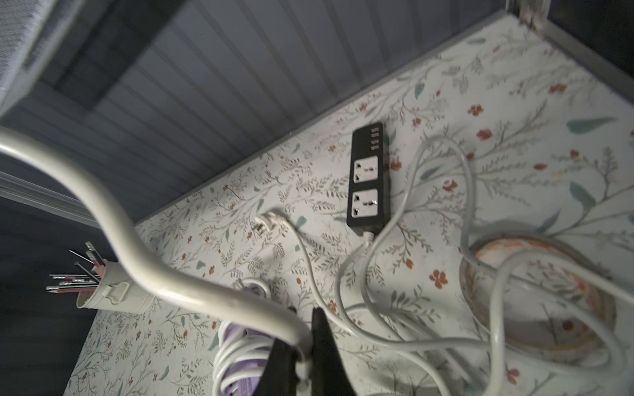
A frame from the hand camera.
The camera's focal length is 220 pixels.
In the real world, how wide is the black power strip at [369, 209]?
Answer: 53 millimetres.
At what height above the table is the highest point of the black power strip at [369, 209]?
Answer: 31 millimetres.
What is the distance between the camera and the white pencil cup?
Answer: 460 millimetres.
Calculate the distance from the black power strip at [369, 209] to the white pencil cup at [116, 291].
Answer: 534 millimetres.
